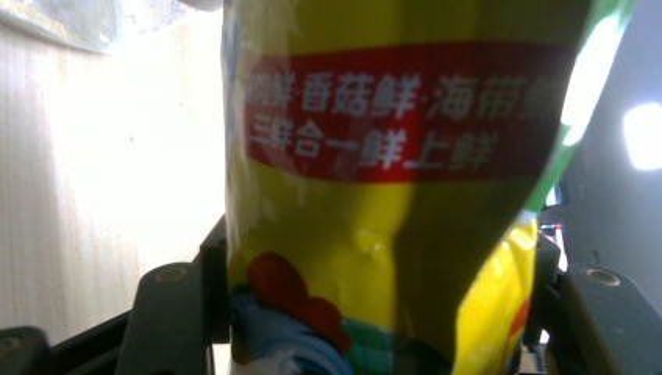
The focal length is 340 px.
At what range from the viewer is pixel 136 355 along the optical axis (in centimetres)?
5.2

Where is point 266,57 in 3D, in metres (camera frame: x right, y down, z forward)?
(-0.010, -0.020, 0.052)

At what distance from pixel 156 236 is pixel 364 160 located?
16.8 centimetres

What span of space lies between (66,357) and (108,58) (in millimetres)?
160

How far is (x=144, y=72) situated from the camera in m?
0.191

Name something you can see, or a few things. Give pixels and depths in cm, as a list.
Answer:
- bag [391, 194]: 5.0 cm

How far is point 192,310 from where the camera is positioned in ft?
0.203

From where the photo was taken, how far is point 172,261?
18.8 centimetres

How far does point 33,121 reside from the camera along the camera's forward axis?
5.39 inches

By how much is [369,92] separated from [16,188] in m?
0.150

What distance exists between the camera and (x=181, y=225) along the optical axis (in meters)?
0.198

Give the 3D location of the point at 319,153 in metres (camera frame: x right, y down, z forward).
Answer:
(-0.002, -0.005, 0.051)

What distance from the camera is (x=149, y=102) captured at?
190mm

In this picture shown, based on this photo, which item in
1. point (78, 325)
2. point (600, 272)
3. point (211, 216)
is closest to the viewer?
point (600, 272)

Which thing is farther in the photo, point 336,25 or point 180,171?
point 180,171

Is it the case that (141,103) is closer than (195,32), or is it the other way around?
(141,103)

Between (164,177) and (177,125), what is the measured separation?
0.115 ft

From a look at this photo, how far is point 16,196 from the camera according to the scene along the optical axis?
12.8 cm
